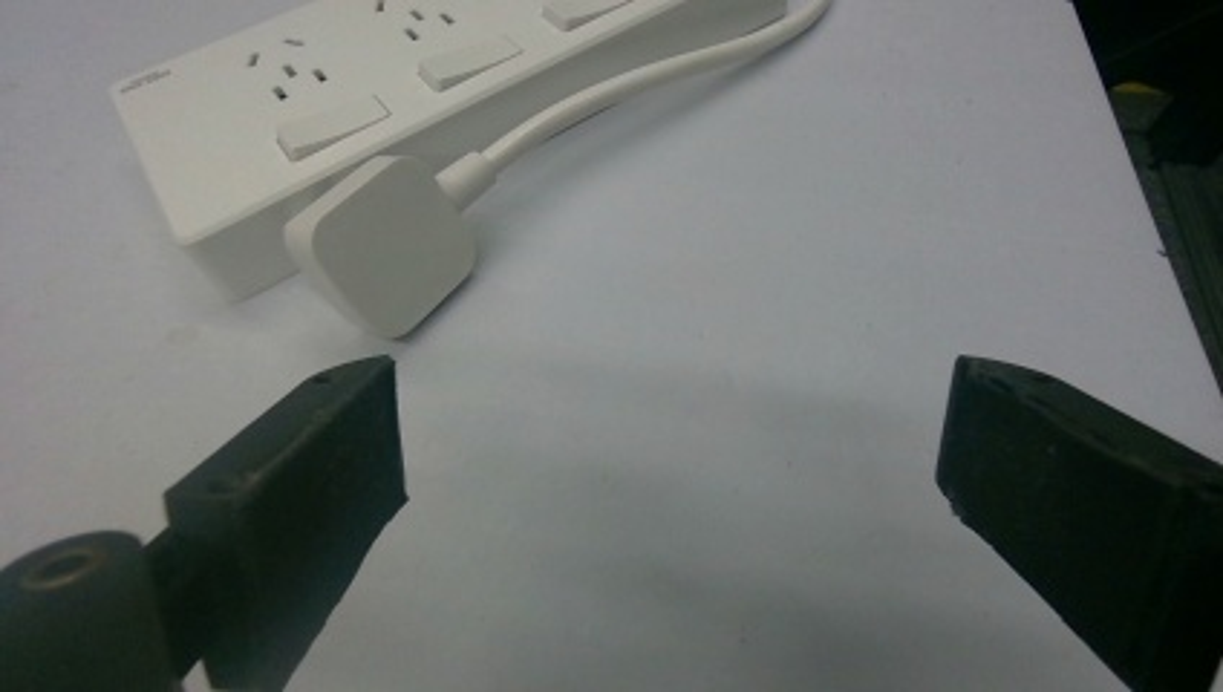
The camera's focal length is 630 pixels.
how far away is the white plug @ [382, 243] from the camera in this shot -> 15.0 centimetres
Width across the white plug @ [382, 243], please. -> 3.9 centimetres
